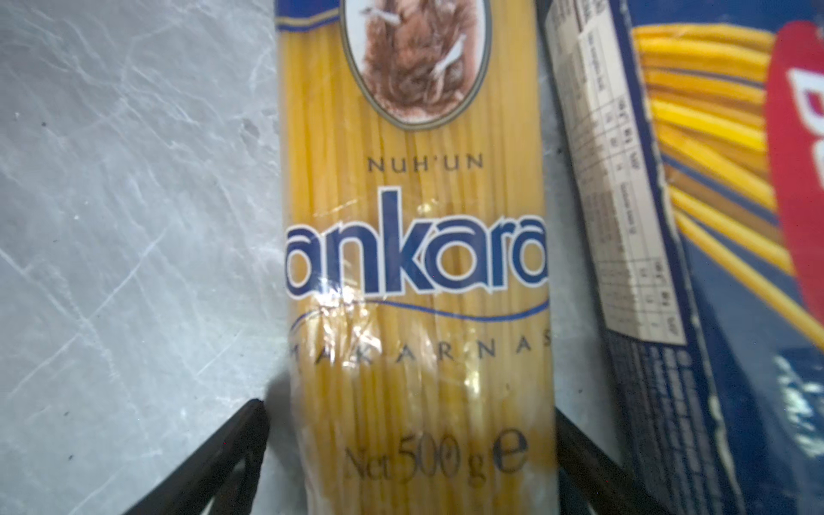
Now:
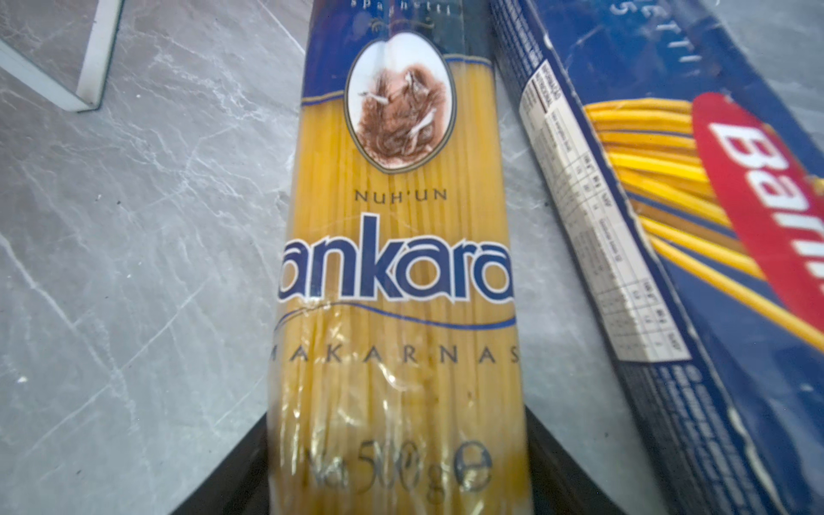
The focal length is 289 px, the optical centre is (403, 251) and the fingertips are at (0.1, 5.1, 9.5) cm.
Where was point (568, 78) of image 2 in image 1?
out of view
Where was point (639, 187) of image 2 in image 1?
[678, 150]
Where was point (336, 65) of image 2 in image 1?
out of view
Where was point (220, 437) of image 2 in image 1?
[204, 385]
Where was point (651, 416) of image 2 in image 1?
[628, 383]
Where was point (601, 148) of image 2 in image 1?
[644, 92]
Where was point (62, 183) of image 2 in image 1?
out of view
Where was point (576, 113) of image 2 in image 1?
[621, 38]
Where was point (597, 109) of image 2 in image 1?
[650, 35]
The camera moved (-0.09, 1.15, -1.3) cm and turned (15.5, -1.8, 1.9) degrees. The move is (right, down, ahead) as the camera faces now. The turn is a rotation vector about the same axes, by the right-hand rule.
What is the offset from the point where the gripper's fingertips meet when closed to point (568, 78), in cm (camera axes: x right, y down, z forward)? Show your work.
In image 1: out of view, so can't triangulate
Depth by eye ≈ 9.9 cm
Right of the camera ≈ 5.7 cm
Down from the camera ≈ -5.5 cm
Offset = (right, down, depth) - fingertips = (5.7, -5.5, 9.9) - (0.1, 5.1, 9.5) = (5.6, -10.6, 0.4) cm
Is that point where the fingertips would close? no
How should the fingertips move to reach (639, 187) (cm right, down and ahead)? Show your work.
In image 1: (678, 150)
Lens distortion: small
Corrected for the turn = (678, 150) rotated by (-15.5, 1.8, -1.9) degrees = (676, 222)
Parallax in x = 676 - 639 = 37 px
Pixels from centre = 676 - 403 = 273 px
Depth = (focal length × move right - pixels from centre × move ahead) / parallax = (289 × (-0.09) - 273 × (-1.3)) / 37 = (-26.01 - (-354.9)) / 37 = 328.89 / 37 = 8.9 cm
Right of the camera ≈ 7.3 cm
Down from the camera ≈ -1.8 cm
Offset = (right, down, depth) - fingertips = (7.3, -1.8, 8.9) - (0.1, 5.1, 9.5) = (7.2, -6.9, -0.6) cm
Is that point where the fingertips would close? no
